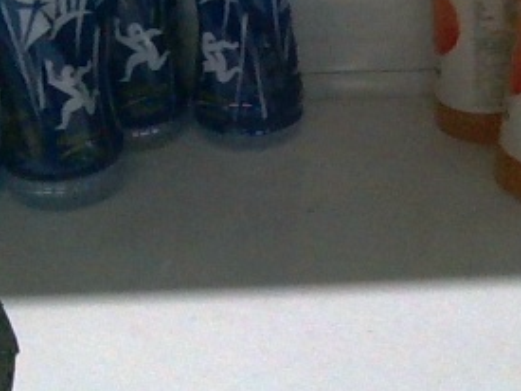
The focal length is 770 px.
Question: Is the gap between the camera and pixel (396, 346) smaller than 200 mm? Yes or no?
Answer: No

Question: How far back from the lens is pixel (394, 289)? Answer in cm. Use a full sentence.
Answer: The distance from the camera to pixel (394, 289) is 36.0 cm.

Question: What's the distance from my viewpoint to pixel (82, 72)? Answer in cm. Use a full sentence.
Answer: Pixel (82, 72) sits 39.1 cm from the camera.

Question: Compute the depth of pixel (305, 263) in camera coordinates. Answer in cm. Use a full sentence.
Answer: The camera sees pixel (305, 263) at a depth of 37.8 cm.

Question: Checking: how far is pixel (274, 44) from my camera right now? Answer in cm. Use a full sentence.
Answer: Seen from the camera, pixel (274, 44) lies at a depth of 44.2 cm.

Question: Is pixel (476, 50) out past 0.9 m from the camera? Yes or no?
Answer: No

